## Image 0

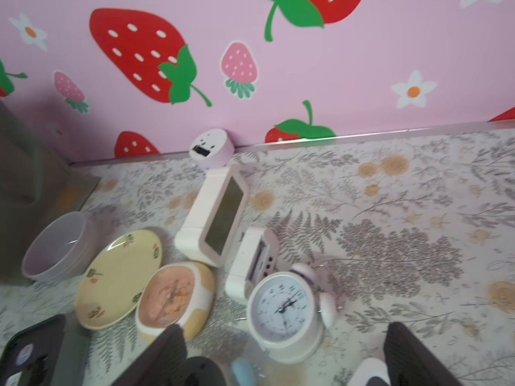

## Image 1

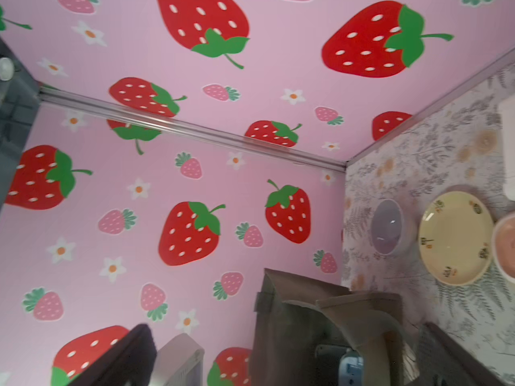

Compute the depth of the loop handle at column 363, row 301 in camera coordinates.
Estimated at 20.3 inches.
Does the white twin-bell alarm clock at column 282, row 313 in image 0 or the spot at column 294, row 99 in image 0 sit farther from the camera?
That's the spot at column 294, row 99 in image 0.
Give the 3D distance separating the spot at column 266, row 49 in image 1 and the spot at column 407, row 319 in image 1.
Looks like 23.3 inches.
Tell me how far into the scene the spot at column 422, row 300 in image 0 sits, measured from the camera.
The depth is 11.1 inches.
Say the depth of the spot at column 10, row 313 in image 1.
Around 28.7 inches.
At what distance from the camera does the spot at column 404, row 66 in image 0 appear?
14.7 inches from the camera.
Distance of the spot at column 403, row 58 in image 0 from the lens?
Looks like 14.5 inches.
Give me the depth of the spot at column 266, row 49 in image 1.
21.3 inches from the camera.
